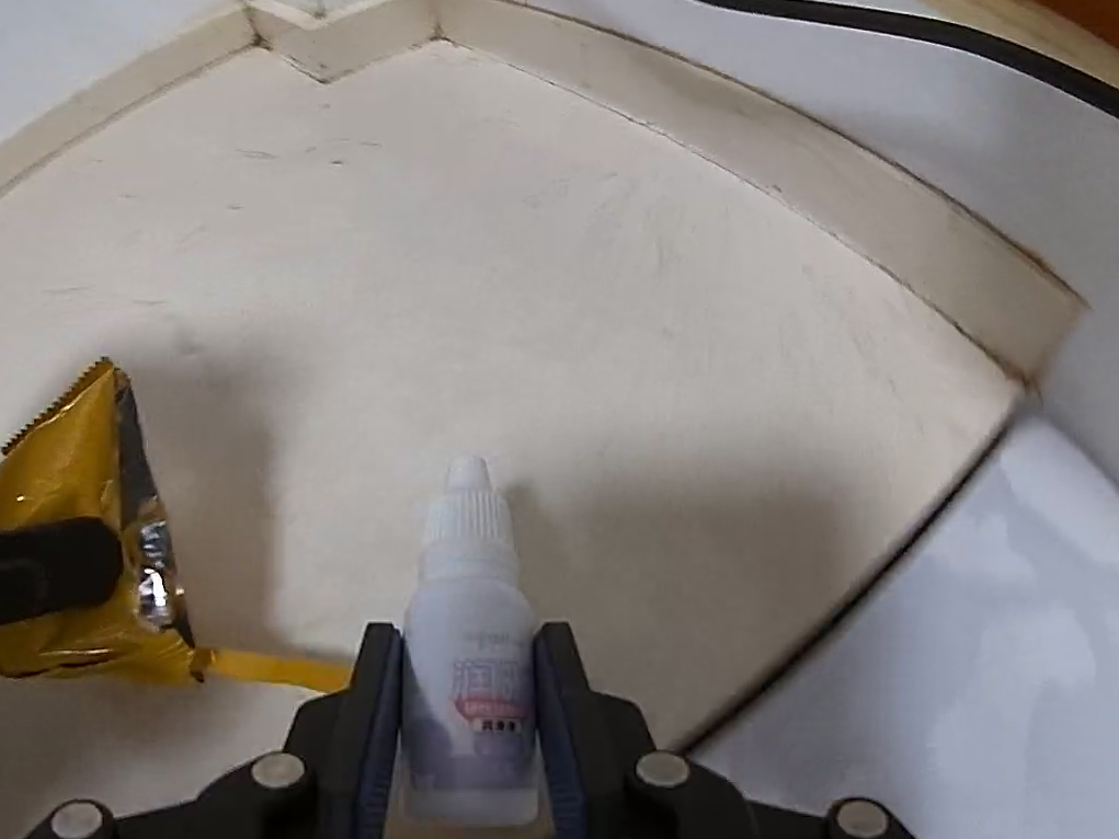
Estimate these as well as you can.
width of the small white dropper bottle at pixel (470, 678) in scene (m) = 0.022
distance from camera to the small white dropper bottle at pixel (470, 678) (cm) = 10.7
